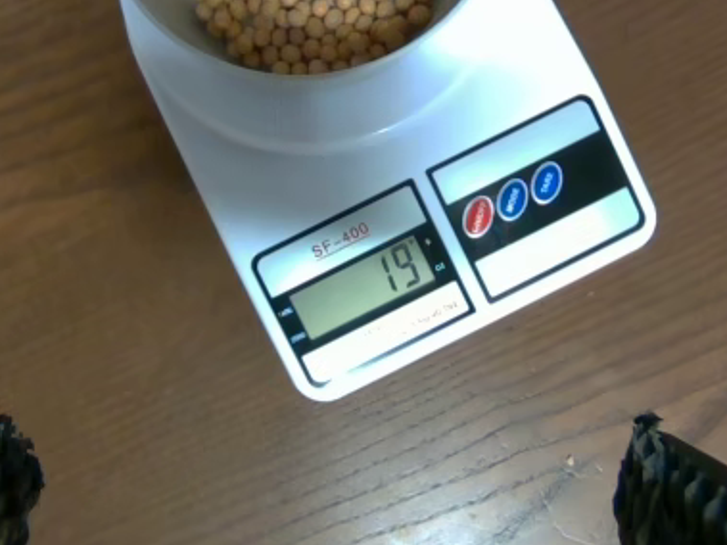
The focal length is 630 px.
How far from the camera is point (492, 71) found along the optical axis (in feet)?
0.76

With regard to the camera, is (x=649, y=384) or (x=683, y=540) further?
(x=649, y=384)

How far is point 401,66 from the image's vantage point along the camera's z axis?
0.682ft

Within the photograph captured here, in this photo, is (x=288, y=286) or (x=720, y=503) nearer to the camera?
(x=720, y=503)

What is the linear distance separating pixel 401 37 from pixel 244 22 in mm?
54

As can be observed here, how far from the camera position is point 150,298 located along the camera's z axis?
0.814 ft

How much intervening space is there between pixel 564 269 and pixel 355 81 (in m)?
0.11

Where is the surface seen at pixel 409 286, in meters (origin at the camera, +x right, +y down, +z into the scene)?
(0.017, 0.005, 0.235)

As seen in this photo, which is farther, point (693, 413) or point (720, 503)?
point (693, 413)

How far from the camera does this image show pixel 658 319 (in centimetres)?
25.2

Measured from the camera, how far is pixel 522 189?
235 millimetres

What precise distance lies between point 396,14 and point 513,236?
0.298 ft

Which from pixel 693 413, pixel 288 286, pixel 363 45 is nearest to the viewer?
pixel 363 45

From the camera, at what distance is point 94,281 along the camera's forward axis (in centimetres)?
24.8

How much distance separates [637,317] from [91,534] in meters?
0.23

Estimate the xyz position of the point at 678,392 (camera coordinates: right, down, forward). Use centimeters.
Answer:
(12.3, 4.7, 25.1)

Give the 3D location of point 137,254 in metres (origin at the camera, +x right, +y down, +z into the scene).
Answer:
(-0.092, -0.007, 0.249)

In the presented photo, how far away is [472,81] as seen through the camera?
0.23 meters

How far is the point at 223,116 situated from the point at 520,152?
0.11 metres

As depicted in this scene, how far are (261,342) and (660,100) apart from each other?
189 millimetres

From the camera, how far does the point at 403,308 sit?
0.23 meters

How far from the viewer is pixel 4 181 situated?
24.9 cm

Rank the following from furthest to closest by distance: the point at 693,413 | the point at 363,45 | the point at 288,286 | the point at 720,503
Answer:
1. the point at 693,413
2. the point at 288,286
3. the point at 363,45
4. the point at 720,503
